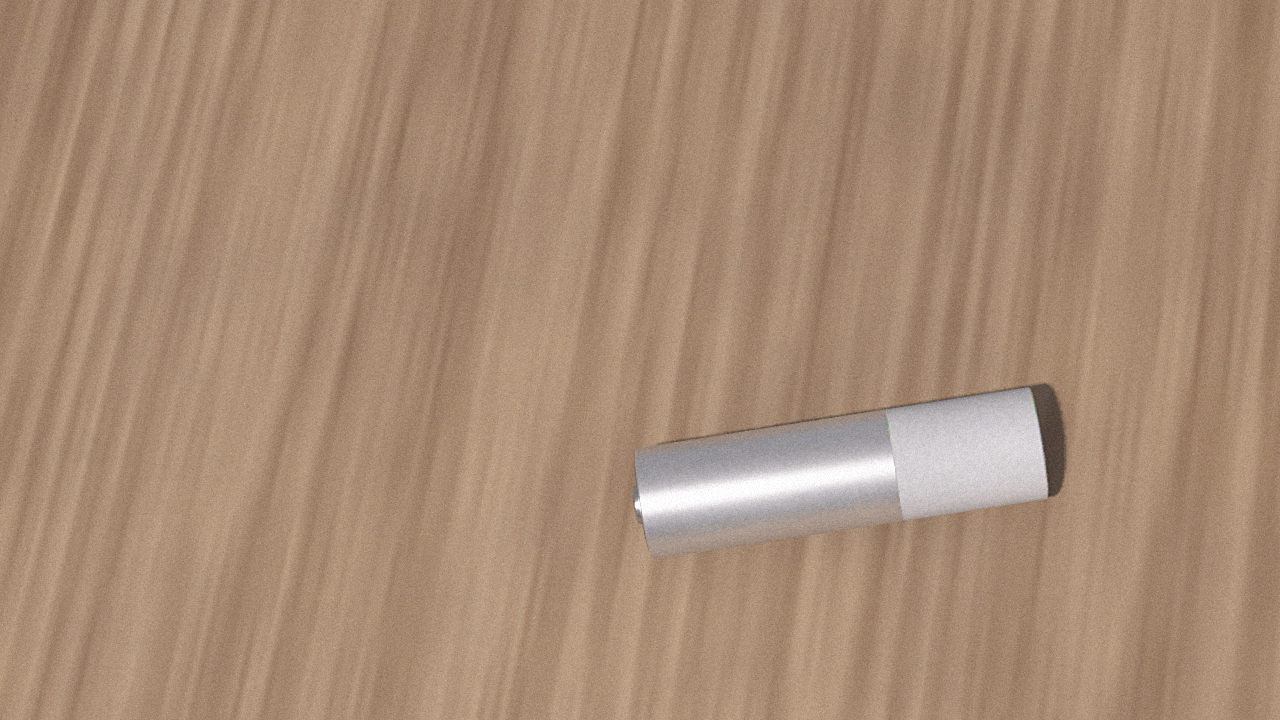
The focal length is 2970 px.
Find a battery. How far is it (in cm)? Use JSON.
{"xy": [840, 473], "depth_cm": 47.2}
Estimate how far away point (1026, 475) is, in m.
0.471
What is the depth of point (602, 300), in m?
0.507
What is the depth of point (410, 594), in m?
0.493
